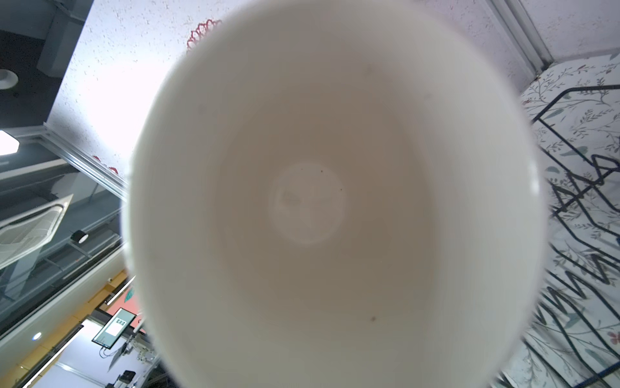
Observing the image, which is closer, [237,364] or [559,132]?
[237,364]

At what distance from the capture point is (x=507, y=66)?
1.923 feet

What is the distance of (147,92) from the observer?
0.60 metres

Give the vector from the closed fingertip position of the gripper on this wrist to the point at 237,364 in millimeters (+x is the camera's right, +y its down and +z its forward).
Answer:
(-20, -5, -34)

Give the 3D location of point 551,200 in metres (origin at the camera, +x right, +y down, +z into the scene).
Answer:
(0.397, 0.016, 0.351)

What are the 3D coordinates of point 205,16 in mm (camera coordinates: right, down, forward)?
(-258, -409, 546)

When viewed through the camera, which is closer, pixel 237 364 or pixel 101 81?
pixel 237 364

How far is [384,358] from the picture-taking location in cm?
6.3

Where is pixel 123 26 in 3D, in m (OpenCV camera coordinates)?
(-0.470, -0.390, 0.552)

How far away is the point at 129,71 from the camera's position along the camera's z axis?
0.59 meters

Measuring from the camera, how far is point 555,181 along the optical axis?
1.191ft

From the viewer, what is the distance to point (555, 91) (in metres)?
0.47

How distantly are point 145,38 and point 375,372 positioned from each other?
78.5 cm

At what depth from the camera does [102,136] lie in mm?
643

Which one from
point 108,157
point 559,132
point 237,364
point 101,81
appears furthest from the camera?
point 108,157

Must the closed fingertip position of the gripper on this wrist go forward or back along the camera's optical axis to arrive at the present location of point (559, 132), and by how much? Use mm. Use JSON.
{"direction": "forward", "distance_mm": 312}

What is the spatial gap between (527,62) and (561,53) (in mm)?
60

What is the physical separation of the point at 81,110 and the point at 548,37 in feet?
4.08

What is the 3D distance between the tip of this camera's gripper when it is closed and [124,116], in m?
0.79

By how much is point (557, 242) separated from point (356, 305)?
413 mm

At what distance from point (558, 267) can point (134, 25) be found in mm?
961

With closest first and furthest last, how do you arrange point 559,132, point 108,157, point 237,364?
point 237,364 < point 559,132 < point 108,157

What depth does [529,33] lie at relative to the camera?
540mm

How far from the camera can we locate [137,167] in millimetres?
53

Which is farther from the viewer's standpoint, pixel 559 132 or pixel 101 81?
pixel 101 81

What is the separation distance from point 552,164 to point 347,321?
1.712 ft
